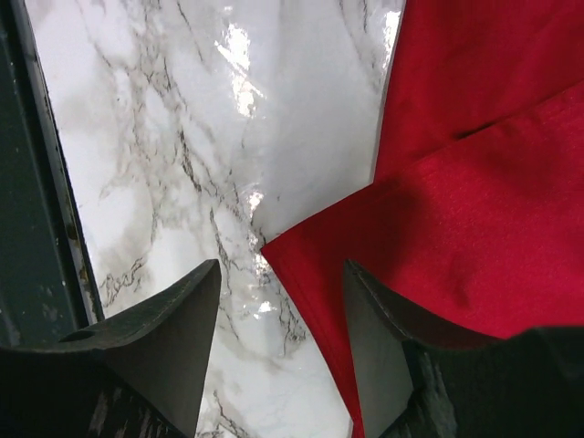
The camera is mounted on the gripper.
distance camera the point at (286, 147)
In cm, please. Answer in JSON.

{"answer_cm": 16.8}

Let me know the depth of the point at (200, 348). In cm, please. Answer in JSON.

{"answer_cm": 11.6}

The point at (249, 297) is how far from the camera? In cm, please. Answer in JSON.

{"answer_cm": 19.3}

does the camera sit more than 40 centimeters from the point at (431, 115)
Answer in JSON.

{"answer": false}

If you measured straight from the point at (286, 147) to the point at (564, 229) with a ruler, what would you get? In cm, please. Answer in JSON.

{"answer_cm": 12.9}

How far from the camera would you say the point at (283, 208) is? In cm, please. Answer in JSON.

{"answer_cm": 17.7}

